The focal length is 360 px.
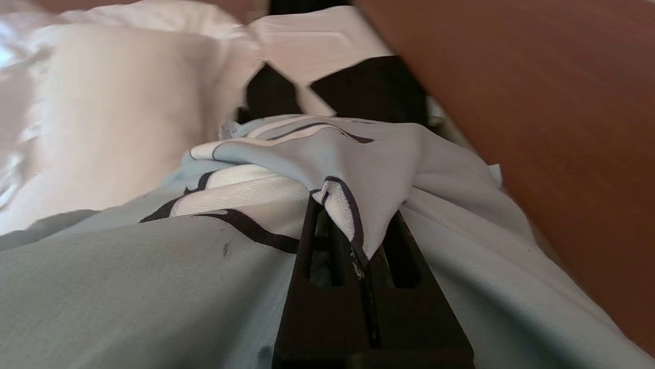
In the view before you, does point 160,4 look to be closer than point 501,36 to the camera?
No

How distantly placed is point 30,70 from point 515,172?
101.5cm

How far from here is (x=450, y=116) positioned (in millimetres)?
769

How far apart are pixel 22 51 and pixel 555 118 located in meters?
1.22

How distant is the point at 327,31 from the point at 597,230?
1.03 m

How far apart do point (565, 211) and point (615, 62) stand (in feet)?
0.64

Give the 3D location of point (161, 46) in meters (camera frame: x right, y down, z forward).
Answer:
(-0.398, -0.331, 0.866)

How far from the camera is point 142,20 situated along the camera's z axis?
118.3 centimetres

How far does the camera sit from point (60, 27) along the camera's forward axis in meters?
0.90

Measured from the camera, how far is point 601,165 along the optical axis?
1.414 feet

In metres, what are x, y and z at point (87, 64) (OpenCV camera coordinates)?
(-0.516, -0.258, 0.771)

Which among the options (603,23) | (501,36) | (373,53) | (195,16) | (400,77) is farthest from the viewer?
(195,16)

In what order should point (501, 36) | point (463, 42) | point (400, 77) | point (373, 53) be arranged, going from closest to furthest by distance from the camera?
point (501, 36), point (463, 42), point (400, 77), point (373, 53)

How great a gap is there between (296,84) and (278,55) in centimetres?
19.8

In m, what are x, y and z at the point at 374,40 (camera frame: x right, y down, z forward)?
(0.149, -0.460, 1.167)

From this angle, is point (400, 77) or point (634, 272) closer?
point (634, 272)

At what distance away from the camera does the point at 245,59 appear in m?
1.10

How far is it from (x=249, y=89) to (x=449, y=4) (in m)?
0.51

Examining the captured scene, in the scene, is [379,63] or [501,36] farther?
[379,63]

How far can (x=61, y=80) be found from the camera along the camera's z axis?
74.0 cm

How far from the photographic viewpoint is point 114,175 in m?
0.60

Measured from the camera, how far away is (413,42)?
2.963 ft

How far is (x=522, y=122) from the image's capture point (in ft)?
1.79
